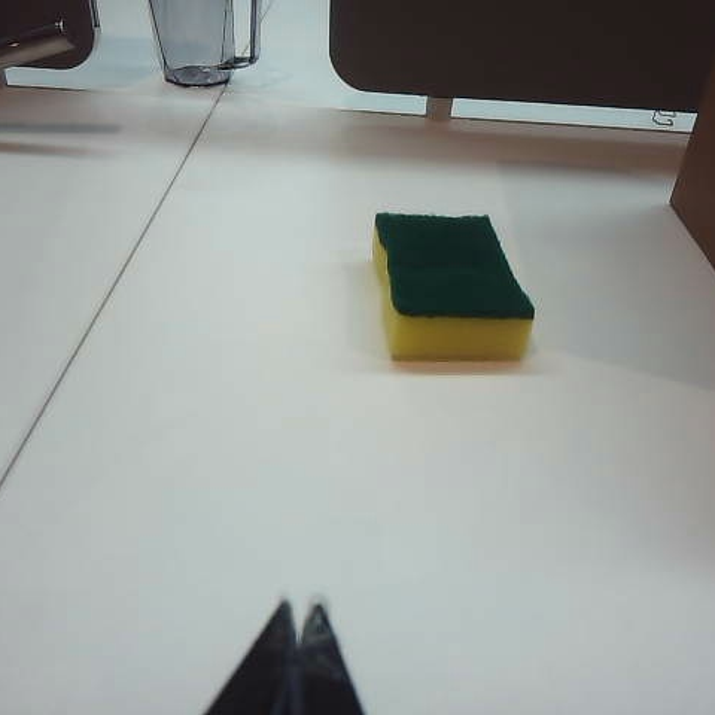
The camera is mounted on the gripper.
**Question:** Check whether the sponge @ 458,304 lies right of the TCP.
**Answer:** Yes

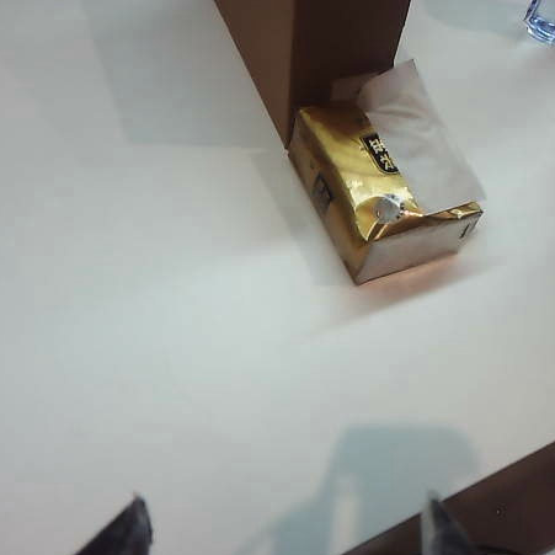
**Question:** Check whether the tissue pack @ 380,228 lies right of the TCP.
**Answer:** Yes

